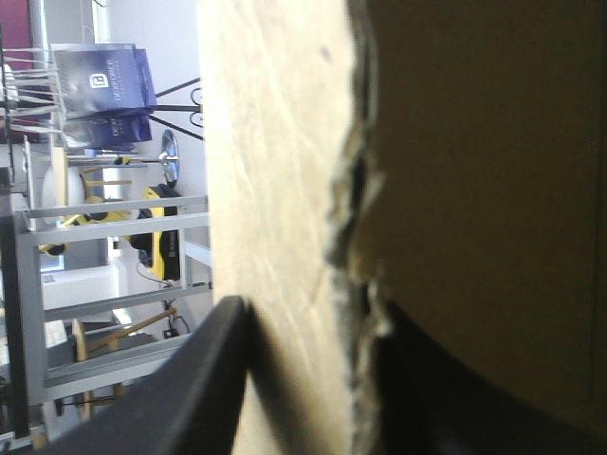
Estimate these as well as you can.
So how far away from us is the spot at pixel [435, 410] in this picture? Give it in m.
0.067m.
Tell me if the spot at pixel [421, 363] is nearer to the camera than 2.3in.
No.
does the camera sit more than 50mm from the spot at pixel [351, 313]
Yes.
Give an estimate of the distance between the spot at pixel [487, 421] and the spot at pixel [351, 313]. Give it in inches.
1.0in.
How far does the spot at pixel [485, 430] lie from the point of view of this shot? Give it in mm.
61mm.
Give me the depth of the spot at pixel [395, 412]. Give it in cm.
7.7cm.
